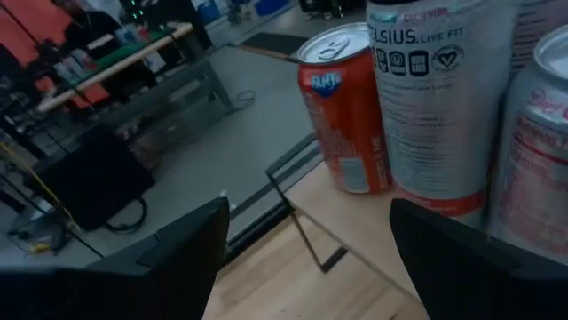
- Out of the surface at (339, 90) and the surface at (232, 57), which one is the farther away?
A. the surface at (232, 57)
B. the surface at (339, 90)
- A.
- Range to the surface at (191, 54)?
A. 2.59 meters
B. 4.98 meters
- A.
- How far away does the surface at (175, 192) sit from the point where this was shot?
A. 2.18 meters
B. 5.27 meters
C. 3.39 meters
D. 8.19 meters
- A.
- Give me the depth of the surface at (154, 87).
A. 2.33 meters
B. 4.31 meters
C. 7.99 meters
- A.
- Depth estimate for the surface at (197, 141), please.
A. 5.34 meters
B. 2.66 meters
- B.
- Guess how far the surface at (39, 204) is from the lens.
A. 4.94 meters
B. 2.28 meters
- B.
